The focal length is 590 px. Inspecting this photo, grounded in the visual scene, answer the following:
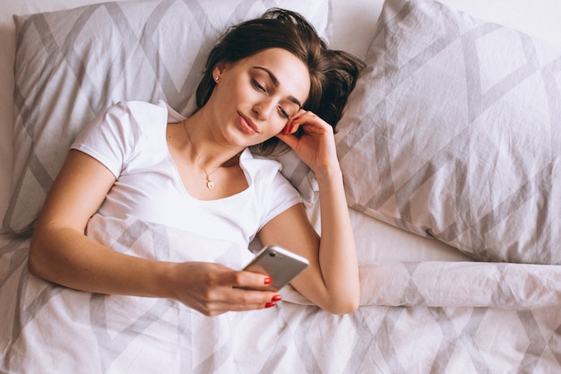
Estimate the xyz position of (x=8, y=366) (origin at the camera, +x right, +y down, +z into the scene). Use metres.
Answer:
(-0.49, 0.32, 1.06)

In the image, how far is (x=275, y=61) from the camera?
1297mm

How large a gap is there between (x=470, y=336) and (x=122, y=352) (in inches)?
29.2

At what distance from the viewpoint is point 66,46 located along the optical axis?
1444 mm

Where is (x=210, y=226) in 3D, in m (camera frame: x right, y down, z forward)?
(-0.16, 0.09, 1.30)

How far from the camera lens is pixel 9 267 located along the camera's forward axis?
1274 mm

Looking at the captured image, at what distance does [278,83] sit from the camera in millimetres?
1271

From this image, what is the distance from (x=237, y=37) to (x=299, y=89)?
208mm

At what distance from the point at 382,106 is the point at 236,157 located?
0.37 meters

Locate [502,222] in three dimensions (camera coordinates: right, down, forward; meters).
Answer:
(0.51, 0.08, 1.35)

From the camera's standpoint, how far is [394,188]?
1411mm

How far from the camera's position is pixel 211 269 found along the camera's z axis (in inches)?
38.9

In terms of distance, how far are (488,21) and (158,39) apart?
2.84 ft

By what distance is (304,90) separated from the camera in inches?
53.2

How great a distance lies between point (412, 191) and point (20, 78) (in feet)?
3.28

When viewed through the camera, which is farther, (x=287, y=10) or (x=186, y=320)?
(x=287, y=10)

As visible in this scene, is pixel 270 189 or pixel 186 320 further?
pixel 270 189

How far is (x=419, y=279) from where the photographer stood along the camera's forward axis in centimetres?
133

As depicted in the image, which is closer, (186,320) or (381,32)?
(186,320)

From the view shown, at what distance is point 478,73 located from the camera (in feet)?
4.42

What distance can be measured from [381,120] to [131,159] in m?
0.58
